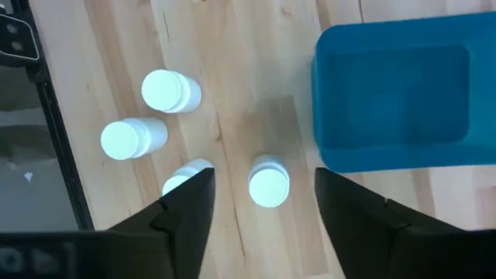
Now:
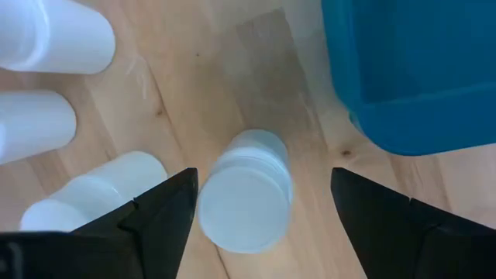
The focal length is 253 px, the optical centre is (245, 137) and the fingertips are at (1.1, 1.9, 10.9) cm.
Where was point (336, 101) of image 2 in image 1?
[314, 144]
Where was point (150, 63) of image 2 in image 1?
[218, 111]
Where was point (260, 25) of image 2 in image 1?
[280, 102]
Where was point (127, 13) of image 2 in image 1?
[210, 84]
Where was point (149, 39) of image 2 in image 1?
[220, 99]
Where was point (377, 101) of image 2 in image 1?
[335, 146]
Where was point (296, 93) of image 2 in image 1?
[294, 138]
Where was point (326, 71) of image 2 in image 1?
[311, 129]
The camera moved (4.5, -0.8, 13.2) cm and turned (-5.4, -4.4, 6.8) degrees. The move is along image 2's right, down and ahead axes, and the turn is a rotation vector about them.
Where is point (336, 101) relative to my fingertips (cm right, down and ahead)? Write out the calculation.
In image 1: (314, 144)
Lens distortion: small
Without the rotation = (314, 144) rotated by (5.4, 4.4, -6.8) degrees = (335, 110)
Parallax in y = 110 - 101 = 9 px, too small to triangulate
Depth by eye ≈ 14.9 cm
Right of the camera = (x - centre x) * depth / focal length = (336 - 245) * 14.9 / 253 = 5.4 cm
Down from the camera = (y - centre y) * depth / focal length = (101 - 137) * 14.9 / 253 = -2.1 cm
From the fingertips = (right, down, depth) - fingertips = (5.4, -2.1, 14.9) - (1.1, 1.9, 10.9) = (4.3, -4.0, 4.0) cm
If I closed now, would that point be between the fingertips? no
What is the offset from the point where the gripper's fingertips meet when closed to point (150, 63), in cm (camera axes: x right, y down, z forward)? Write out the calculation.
In image 1: (218, 111)
Lens distortion: small
Without the rotation = (218, 111) rotated by (5.4, 4.4, -6.8) degrees = (233, 89)
Parallax in x = 233 - 150 = 83 px
Pixels from centre = 233 - 245 = -12 px
Depth = (focal length * move right - pixels from centre * move ahead) / parallax = (253 * 4.5 - (-12) * 13.2) / 83 = (1138.5 - (-158.4)) / 83 = 1296.9 / 83 = 15.6 cm
Right of the camera = (x - centre x) * depth / focal length = (150 - 245) * 15.6 / 253 = -5.9 cm
Down from the camera = (y - centre y) * depth / focal length = (63 - 137) * 15.6 / 253 = -4.6 cm
From the fingertips = (right, down, depth) - fingertips = (-5.9, -4.6, 15.6) - (1.1, 1.9, 10.9) = (-7.0, -6.5, 4.7) cm
If I closed now, would that point be between the fingertips? no
